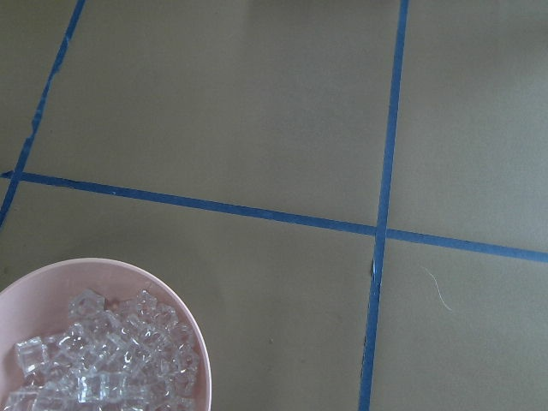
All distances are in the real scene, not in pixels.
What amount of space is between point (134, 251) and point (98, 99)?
7.36 inches

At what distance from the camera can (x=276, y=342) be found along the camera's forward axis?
15.23 inches

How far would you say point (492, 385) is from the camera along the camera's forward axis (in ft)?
1.224

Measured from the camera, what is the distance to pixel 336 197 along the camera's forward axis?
0.425 m

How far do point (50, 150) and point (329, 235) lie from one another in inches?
12.81

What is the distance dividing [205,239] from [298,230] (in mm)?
98

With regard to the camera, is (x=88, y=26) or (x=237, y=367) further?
(x=88, y=26)

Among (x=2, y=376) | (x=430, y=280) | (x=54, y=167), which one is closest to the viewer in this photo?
(x=2, y=376)

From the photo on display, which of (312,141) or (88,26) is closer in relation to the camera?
(312,141)

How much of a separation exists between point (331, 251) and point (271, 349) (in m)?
0.114

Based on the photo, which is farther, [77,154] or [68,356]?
[77,154]

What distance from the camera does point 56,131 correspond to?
451 millimetres

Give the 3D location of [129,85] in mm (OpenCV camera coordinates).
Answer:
(-171, -140, 465)

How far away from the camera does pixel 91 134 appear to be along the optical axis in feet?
1.475

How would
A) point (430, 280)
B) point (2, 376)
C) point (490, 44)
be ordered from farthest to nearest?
point (490, 44) → point (430, 280) → point (2, 376)

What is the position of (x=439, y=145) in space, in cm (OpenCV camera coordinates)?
(18.2, -6.5, 43.9)

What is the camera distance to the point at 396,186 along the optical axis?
0.427m

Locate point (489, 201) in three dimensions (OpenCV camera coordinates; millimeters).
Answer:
(228, -3, 421)

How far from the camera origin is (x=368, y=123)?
0.447m

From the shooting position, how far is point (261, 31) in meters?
0.482

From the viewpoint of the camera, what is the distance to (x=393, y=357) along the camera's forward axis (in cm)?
38.1

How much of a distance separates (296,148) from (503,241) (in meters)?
0.237

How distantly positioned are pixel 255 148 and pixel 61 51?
271 millimetres
